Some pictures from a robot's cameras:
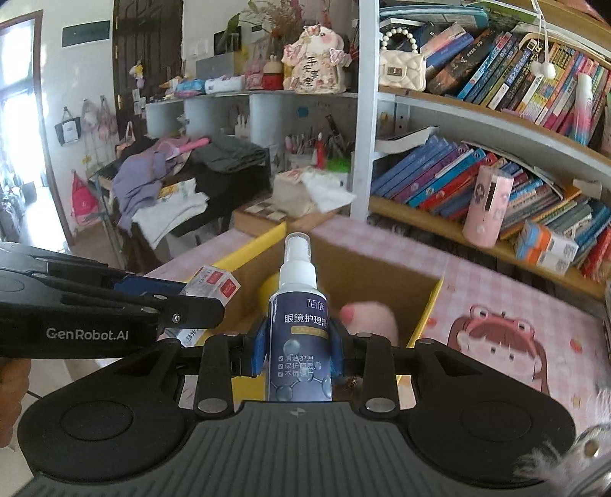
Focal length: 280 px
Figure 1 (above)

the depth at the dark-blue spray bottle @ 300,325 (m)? 0.125
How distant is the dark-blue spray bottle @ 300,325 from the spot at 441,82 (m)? 0.640
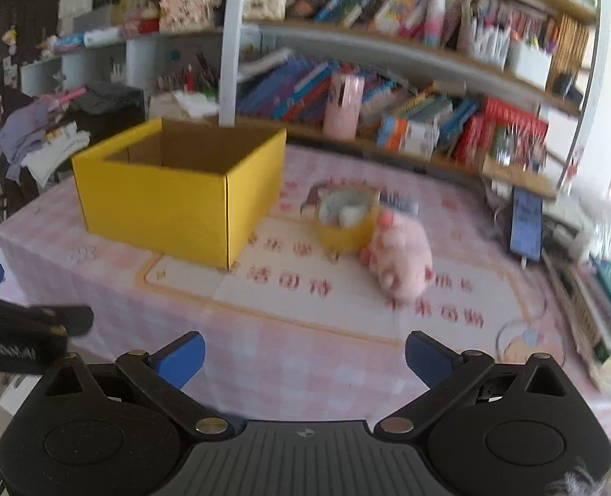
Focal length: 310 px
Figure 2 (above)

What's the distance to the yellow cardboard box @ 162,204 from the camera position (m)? 0.327
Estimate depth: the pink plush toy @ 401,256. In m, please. 0.336
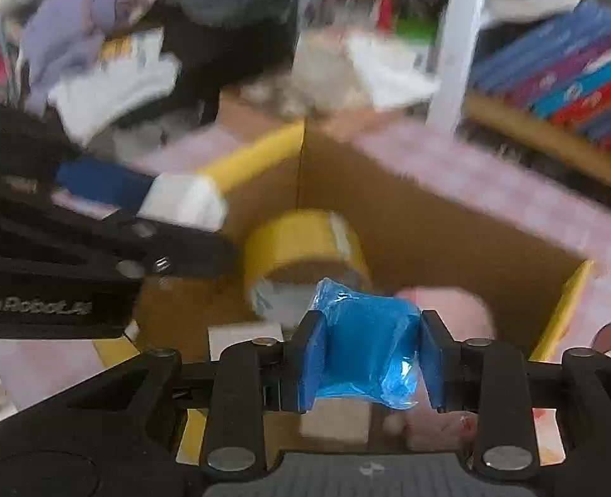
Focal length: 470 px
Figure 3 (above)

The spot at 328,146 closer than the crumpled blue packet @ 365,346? no
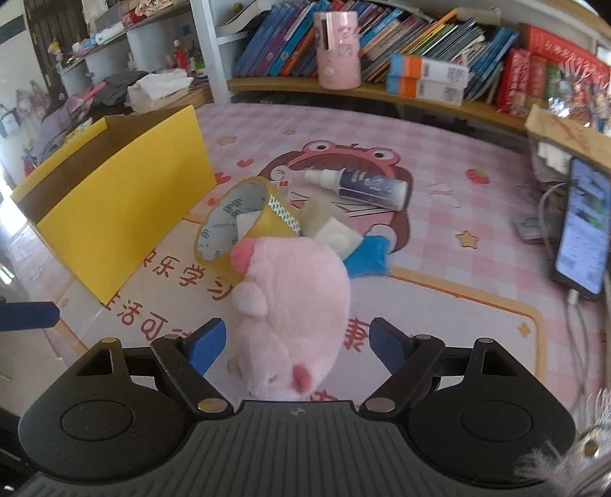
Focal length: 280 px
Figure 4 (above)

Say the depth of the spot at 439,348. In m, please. 0.081
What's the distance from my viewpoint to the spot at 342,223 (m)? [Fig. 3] 0.337
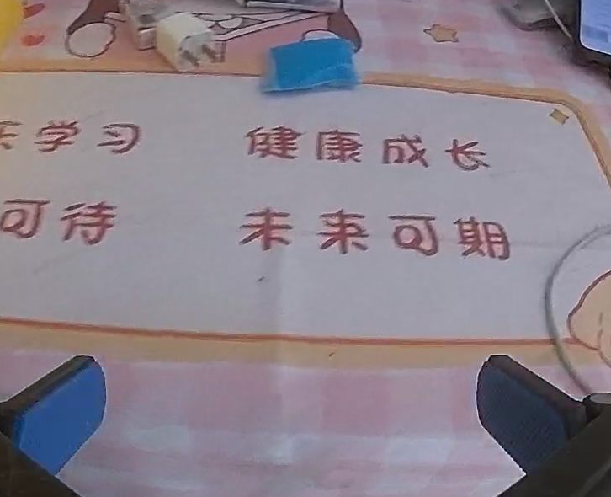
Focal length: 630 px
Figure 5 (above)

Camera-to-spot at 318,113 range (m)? 0.368
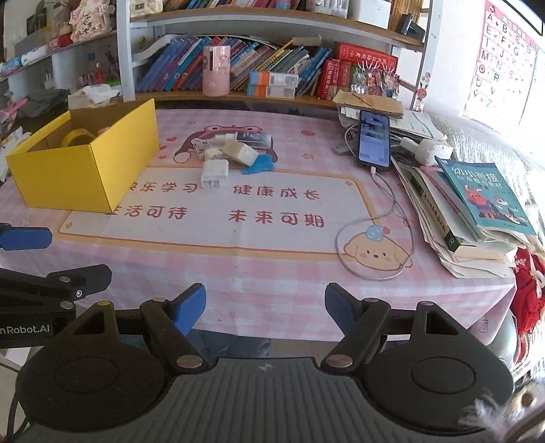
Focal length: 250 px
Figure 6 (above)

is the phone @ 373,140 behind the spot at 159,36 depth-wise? no
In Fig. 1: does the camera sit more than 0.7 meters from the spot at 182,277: no
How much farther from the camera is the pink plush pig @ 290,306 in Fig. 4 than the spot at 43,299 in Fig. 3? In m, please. 0.055
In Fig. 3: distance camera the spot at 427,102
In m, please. 0.645
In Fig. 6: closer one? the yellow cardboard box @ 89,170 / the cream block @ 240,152 yellow cardboard box
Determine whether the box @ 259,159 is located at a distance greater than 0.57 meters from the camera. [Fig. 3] no
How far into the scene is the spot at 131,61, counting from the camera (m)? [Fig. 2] 0.799
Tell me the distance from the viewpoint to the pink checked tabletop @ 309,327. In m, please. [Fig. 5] 0.272
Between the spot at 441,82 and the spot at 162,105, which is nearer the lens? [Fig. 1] spot at 441,82
